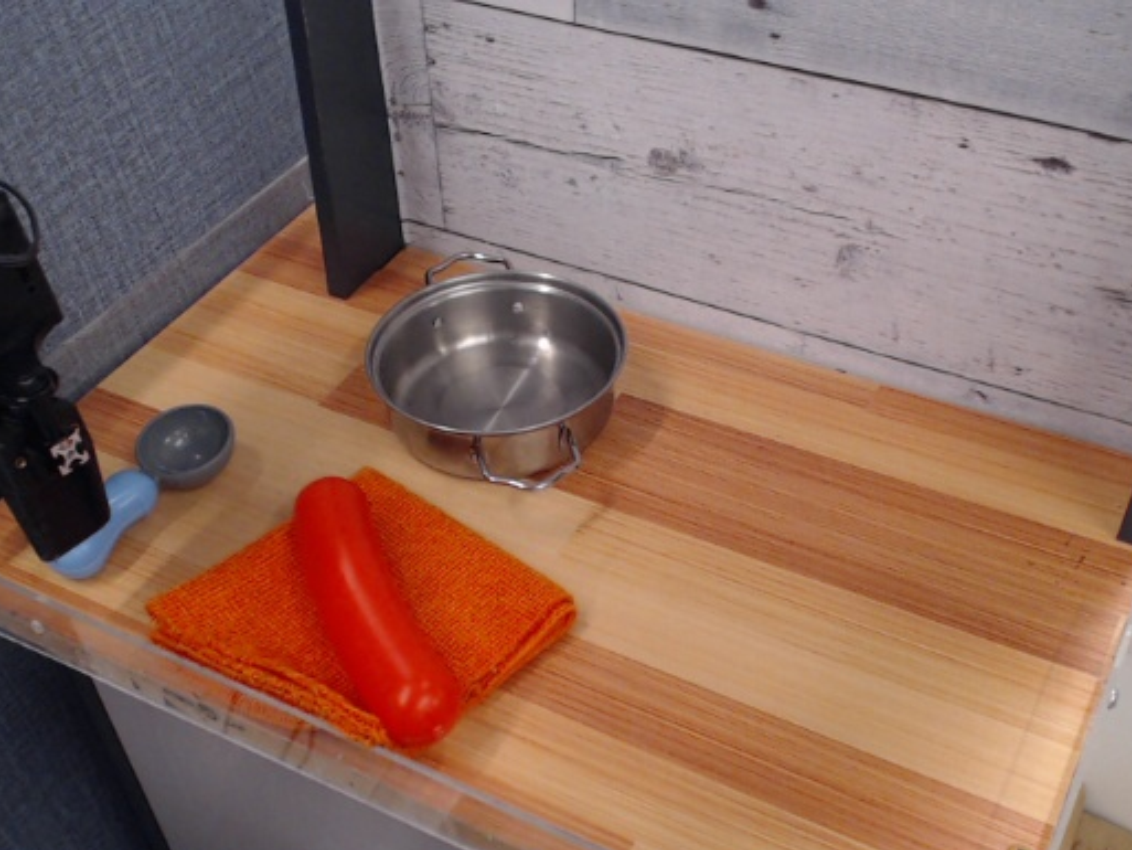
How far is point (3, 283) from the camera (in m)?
0.413
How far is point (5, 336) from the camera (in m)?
0.418
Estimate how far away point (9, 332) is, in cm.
41.9
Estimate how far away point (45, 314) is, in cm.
42.7
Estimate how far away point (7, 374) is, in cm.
40.2
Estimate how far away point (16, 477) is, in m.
0.406
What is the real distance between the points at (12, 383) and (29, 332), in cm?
3.2
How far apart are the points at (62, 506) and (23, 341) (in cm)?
5.3
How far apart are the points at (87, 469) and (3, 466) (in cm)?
2.9
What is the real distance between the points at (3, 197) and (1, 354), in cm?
4.7
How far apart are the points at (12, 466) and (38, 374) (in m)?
0.029
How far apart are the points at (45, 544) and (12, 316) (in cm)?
7.2
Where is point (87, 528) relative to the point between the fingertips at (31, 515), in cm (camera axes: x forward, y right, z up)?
-1.8, 2.5, -0.5
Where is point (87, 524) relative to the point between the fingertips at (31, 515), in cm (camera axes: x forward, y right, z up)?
-1.8, 2.6, -0.3
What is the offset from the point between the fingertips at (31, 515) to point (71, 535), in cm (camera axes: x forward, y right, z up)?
-2.2, 2.2, -0.7
